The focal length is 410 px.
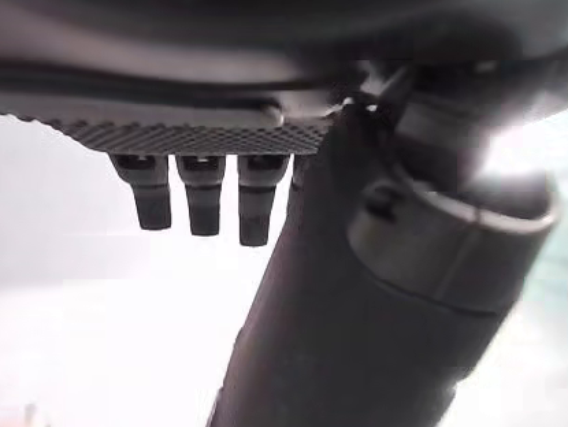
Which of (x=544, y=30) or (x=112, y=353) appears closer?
(x=544, y=30)

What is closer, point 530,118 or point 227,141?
point 530,118

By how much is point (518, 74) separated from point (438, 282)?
0.97 inches

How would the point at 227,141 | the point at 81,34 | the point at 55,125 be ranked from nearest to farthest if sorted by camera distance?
the point at 81,34
the point at 55,125
the point at 227,141

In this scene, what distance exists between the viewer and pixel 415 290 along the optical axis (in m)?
0.053

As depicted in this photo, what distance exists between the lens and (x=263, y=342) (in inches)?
2.56

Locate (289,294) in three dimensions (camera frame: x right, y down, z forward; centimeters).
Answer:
(0.1, 1.2, 6.1)

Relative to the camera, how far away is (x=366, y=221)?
53 mm

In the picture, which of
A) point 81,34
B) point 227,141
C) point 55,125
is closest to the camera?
point 81,34

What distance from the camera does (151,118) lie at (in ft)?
0.201

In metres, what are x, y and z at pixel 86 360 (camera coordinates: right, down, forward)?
(-0.418, 0.310, 0.803)

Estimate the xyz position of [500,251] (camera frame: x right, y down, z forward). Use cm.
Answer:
(2.5, 0.5, 5.2)

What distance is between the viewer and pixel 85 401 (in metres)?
0.667

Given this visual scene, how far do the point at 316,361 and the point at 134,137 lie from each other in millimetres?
57

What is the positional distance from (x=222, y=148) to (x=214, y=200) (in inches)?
2.70

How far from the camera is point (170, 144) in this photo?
0.090m

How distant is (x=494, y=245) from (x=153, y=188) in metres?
0.123

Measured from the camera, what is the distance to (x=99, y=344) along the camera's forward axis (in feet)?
2.922

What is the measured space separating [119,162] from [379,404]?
0.363 feet

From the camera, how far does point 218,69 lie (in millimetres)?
50

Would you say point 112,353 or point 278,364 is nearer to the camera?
point 278,364

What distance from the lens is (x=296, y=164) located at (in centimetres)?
13.7

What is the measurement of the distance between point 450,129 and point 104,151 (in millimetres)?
76
